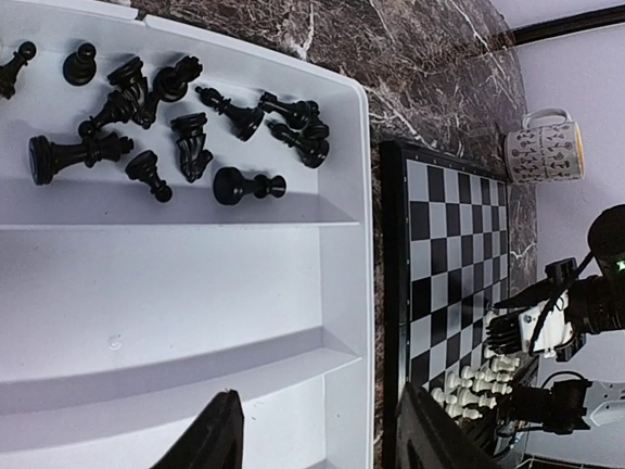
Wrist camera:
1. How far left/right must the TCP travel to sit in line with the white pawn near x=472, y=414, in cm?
15.3 cm right
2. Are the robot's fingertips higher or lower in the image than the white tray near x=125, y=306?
lower
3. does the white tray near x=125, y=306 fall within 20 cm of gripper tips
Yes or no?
yes
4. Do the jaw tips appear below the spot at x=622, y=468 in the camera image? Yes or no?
no
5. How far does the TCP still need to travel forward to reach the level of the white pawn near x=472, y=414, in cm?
roughly 13.6 cm
